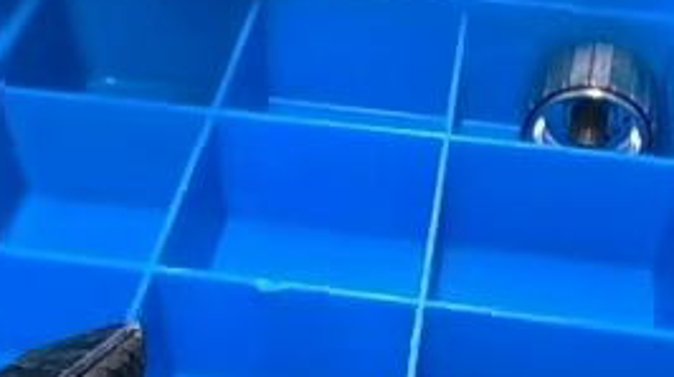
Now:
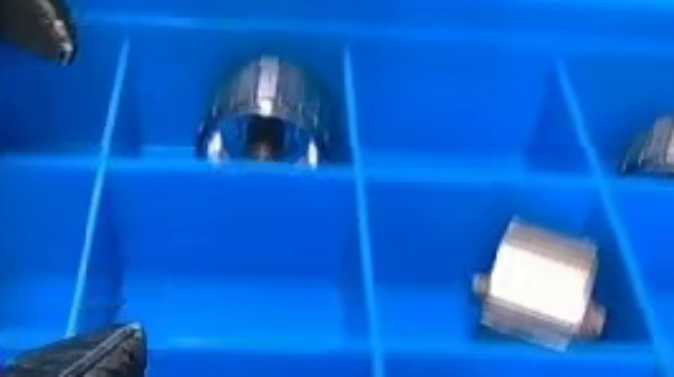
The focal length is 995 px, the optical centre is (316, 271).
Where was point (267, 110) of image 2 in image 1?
[596, 95]
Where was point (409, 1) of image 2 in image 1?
out of view
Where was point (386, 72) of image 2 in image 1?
out of view
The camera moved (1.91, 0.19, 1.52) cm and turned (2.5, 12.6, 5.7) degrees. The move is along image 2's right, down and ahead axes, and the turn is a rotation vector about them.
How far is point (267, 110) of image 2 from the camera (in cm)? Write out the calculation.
Same point in image 1: (596, 95)
Lens distortion: small
With the camera's turn undone = (596, 95) rotated by (-2.5, -12.6, -5.7) degrees = (354, 130)
Disparity in x = 354 - 267 = 87 px
Pixels from centre = 354 - 316 = 38 px
Depth = (focal length * move right - pixels from centre * move ahead) / disparity = (995 * 1.91 - 38 * 1.52) / 87 = (1900.45 - 57.76) / 87 = 1842.69 / 87 = 21.2 cm
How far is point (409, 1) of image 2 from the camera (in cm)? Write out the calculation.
Same point in image 1: out of view, so can't triangulate
Estimated depth ~ 21.0 cm
